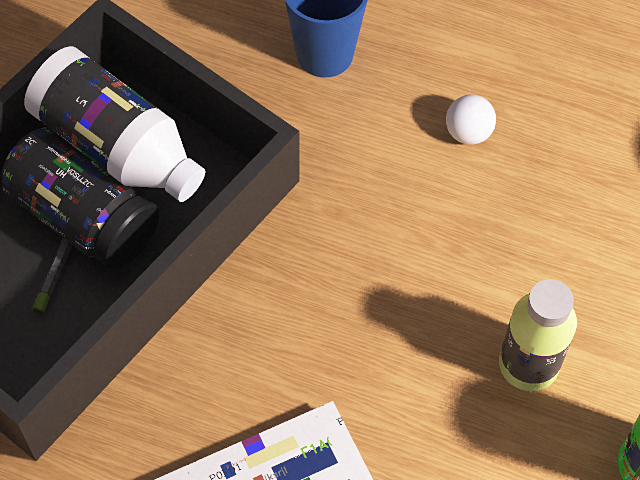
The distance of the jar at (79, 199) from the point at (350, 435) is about 264 mm.
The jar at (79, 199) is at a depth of 1075 mm.
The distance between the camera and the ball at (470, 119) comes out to 1145 mm.
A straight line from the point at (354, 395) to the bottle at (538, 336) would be 152 mm long.
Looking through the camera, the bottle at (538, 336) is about 1004 mm away.
